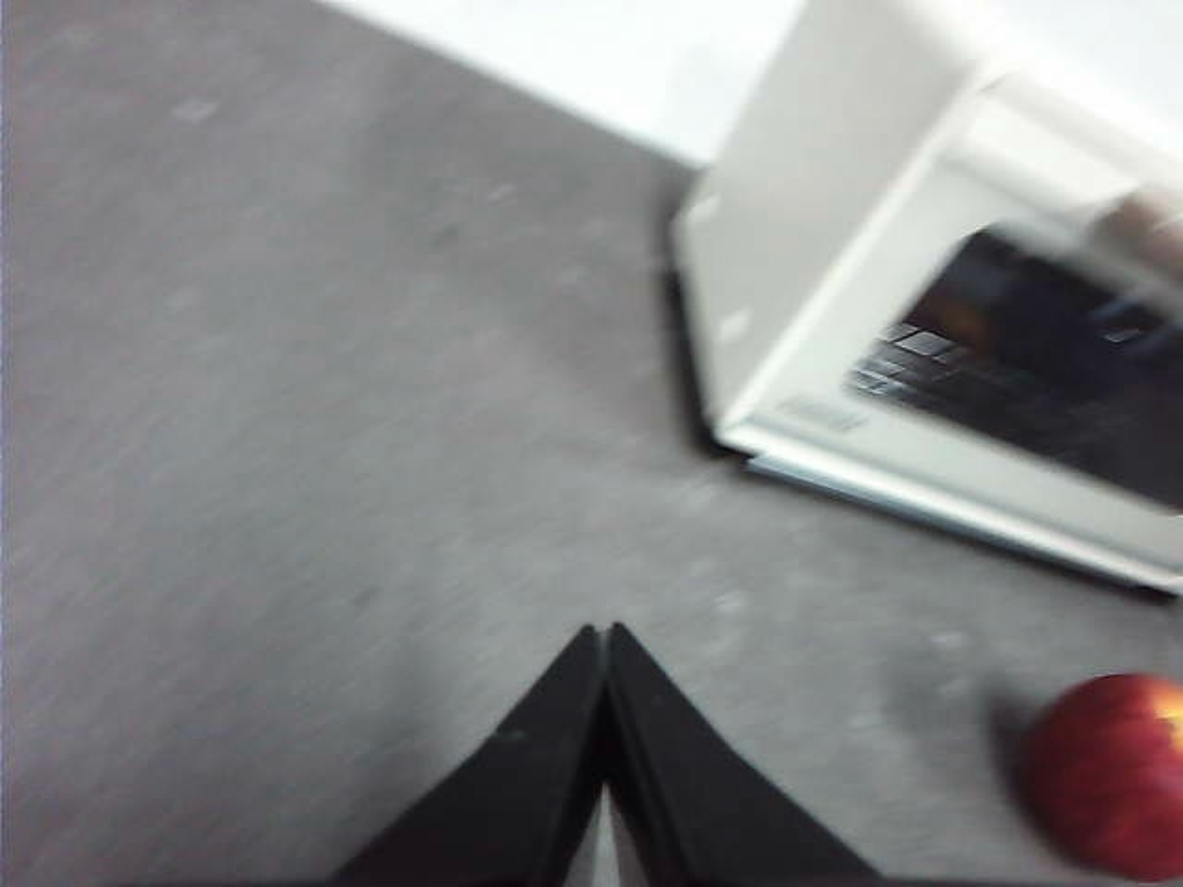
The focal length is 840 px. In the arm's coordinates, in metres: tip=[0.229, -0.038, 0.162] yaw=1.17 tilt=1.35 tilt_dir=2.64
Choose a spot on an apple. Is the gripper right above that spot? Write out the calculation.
Apple: pixel (1109, 765)
Going straight down, the gripper lands: below the picture
Error right in the picture ≈ 0.248 m
Error up in the picture ≈ 0.107 m
Picture right, in the arm's axes = (cos(yaw), sin(yaw)) = (cos(1.17), sin(1.17)) = (0.390, 0.921)
Picture up, in the arm's axes = (-sin(yaw), cos(yaw)) = (-0.921, 0.390)
Move = error right · picture right + error up · picture up = 0.248 · (0.390, 0.921) + 0.107 · (-0.921, 0.390) = (-0.002, 0.270) m
New position = tip + move = (0.229, -0.038) + (-0.002, 0.270) = (0.227, 0.232) m
Distance to move = √((-0.002)² + 0.270²) = 0.270 m
Lined up (within 0.02 m)? 0.270 ≥ 0.02, so no
